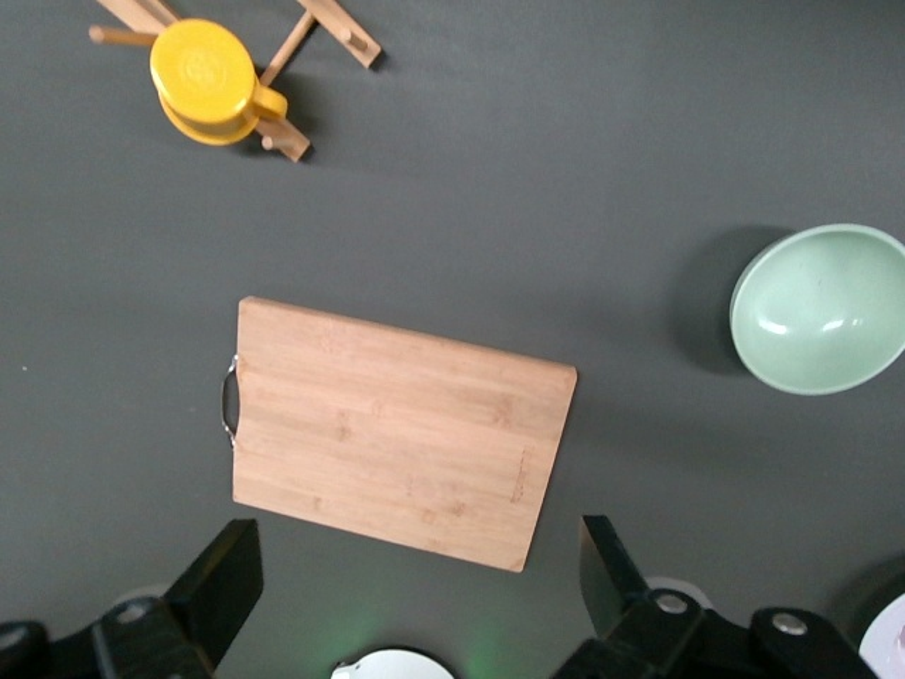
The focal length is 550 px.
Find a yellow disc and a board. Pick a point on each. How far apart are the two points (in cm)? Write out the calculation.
Yellow disc: pixel (208, 79), depth ≈ 37.9 cm
Board: pixel (396, 432), depth ≈ 55.1 cm
Gap in the image plane ≈ 29.5 cm
Depth gap = 55.1 - 37.9 = 17.2 cm
Distance = √(gap in the image plane² + depth gap²) = √(29.5² + 17.2²) = 34.1 cm
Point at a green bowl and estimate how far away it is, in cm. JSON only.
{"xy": [820, 307], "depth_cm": 45.9}
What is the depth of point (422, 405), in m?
0.537
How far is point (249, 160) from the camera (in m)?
0.498
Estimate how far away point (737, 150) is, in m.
0.439
